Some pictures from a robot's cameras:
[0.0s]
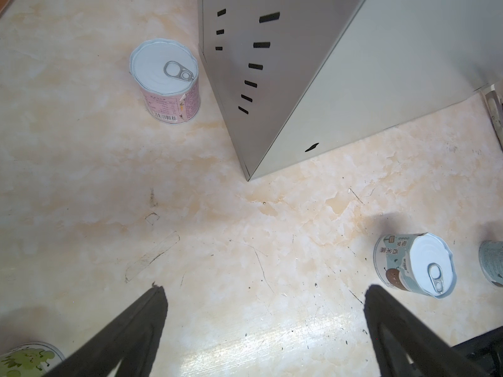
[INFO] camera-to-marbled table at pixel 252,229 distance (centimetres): 28.8
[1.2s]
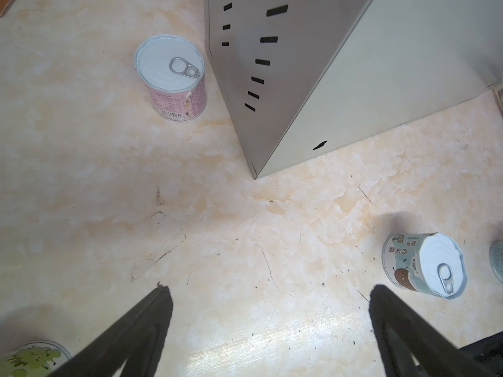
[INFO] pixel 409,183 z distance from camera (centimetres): 34.1
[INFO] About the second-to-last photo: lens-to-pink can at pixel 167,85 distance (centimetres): 24.5
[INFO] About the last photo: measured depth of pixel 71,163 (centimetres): 26.5
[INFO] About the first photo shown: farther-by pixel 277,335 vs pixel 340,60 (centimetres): 16.2
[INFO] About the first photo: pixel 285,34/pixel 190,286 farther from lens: pixel 190,286
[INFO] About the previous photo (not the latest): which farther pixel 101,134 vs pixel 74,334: pixel 101,134
